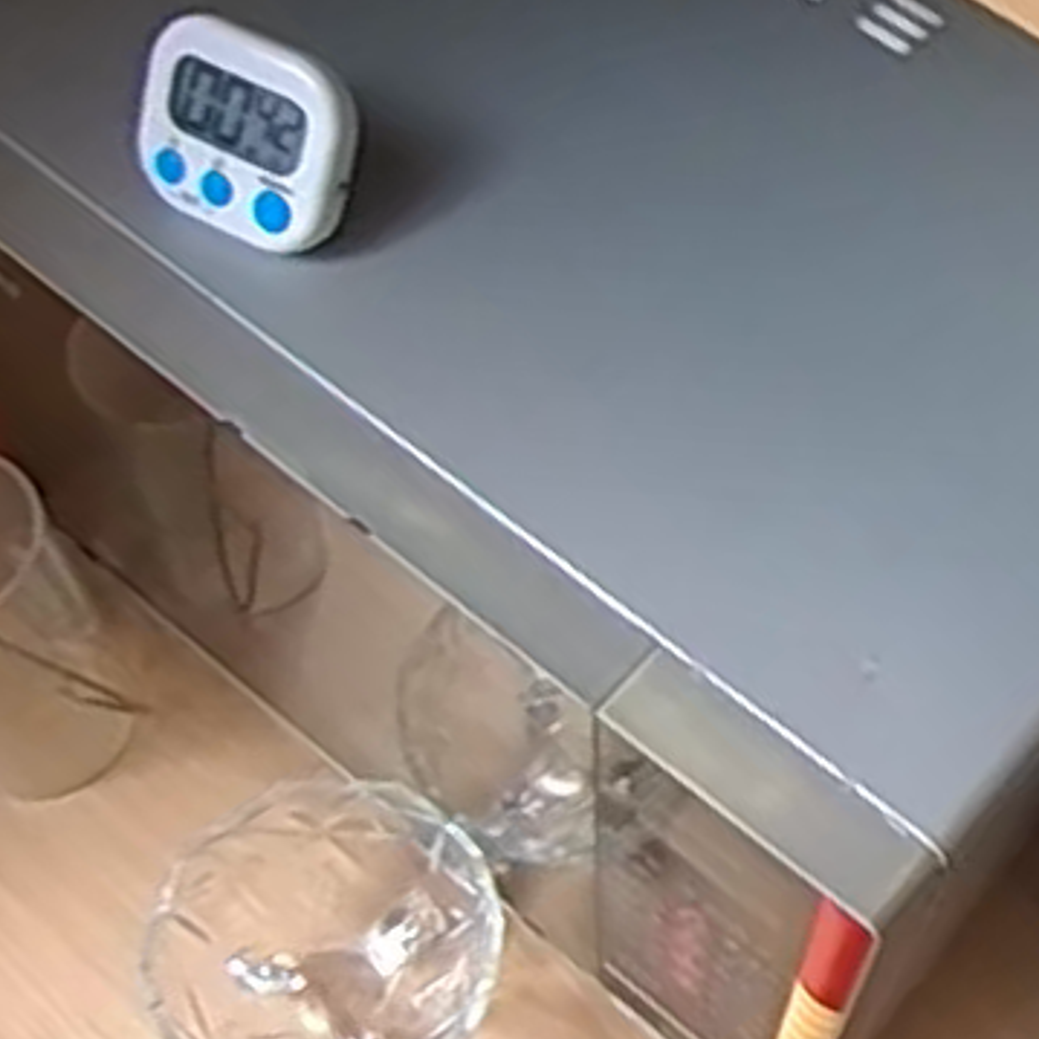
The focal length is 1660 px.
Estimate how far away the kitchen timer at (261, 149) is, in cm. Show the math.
Edge pixels: (142, 90), (353, 180)
Physical size ≈ 6.9 cm
Apparent size = √((353 − 142)² + (180 − 90)²) = 229 px
Distance from the camera = focal length × physical size / apparent size = 1660 × 6.9 / 229 = 50.0 cm
